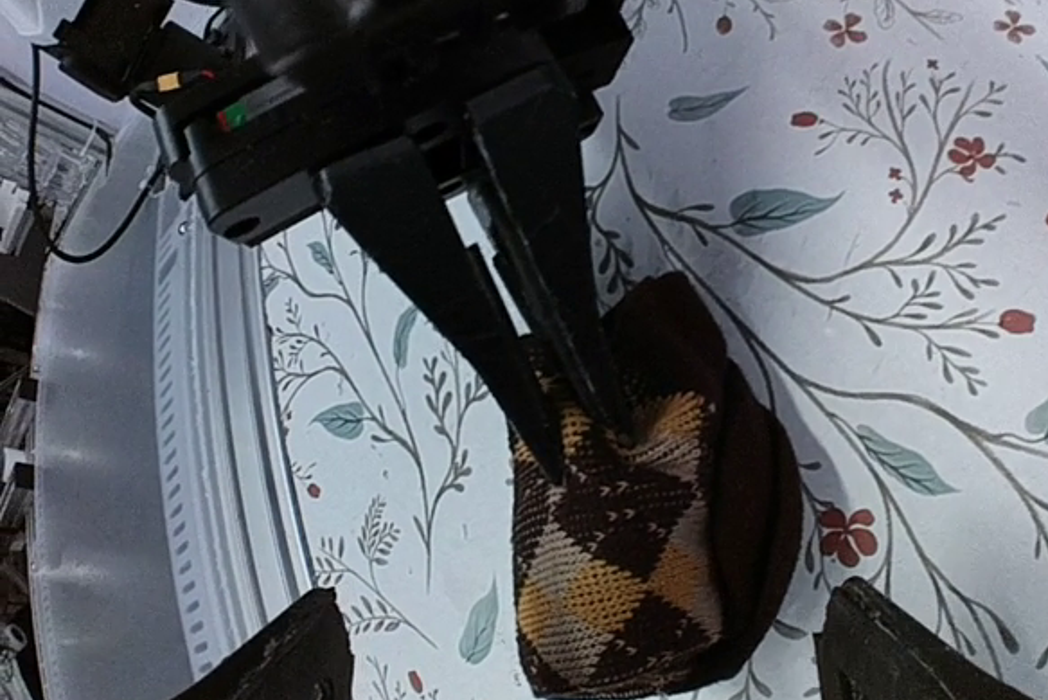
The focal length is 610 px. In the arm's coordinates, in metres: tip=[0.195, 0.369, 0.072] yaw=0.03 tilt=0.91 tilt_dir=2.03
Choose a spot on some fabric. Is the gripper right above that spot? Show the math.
Fabric: at (657, 560)
Going straight down, the gripper lands at: (627, 610)
Gap right in the picture ≈ 0.004 m
Gap up in the picture ≈ 0.010 m
Picture right, in the arm's axes = (cos(yaw), sin(yaw)) = (cos(0.03), sin(0.03)) = (1.000, 0.030)
Picture up, in the arm's axes = (-sin(yaw), cos(yaw)) = (-0.030, 1.000)
Move = gap right * picture right + gap up * picture up = 0.004 * (1.000, 0.030) + 0.010 * (-0.030, 1.000) = (0.004, 0.010) m
New position = tip + move = (0.195, 0.369) + (0.004, 0.010) = (0.199, 0.379) m
Distance to move = sqrt(0.004^2 + 0.010^2) = 0.011 m
Lined up (within 0.02 m)? 0.011 < 0.02, so yes
